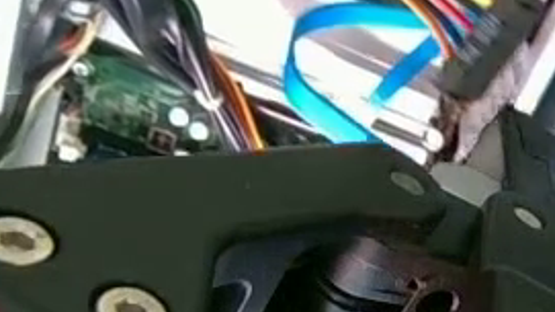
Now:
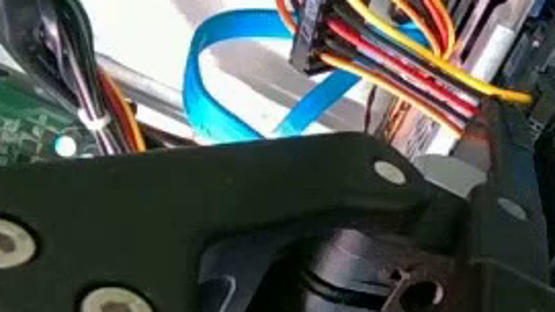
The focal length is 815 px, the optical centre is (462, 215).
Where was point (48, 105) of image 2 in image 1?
[161, 80]
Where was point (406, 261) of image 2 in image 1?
moved
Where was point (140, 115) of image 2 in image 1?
[240, 85]
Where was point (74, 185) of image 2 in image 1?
on the gripper
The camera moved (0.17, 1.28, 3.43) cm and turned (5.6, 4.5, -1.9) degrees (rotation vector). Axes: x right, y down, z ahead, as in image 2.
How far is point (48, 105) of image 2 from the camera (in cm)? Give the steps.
Match in image 1: (161, 80)
Lens distortion: small
Corrected for the turn = (161, 80) rotated by (-5.6, -4.5, 1.9) degrees = (94, 147)
Shift in x = 94 - 48 = 46 px
Pixels from centre = 94 - 462 = -368 px
Depth = (focal length × move right - pixels from centre × move ahead) / shift = (815 × 0.17 - (-368) × 3.43) / 46 = (138.55 - (-1262.24)) / 46 = 1400.79 / 46 = 30.5 cm
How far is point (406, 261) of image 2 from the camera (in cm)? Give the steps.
Match in image 1: it moved, so can't triangulate
Depth ≈ 11.3 cm
